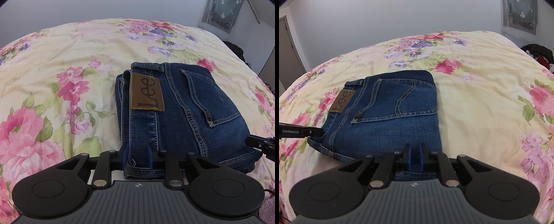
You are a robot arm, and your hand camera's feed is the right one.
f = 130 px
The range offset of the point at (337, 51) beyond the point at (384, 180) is 176.7 cm.
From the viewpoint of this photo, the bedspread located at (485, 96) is 25.1 cm away.
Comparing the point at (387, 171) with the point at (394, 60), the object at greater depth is the point at (394, 60).
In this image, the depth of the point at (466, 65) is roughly 34.4 cm.
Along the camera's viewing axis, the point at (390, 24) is 149.9 cm out.
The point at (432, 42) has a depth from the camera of 54.8 cm.
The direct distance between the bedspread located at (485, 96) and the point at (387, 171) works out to 26.0 cm.
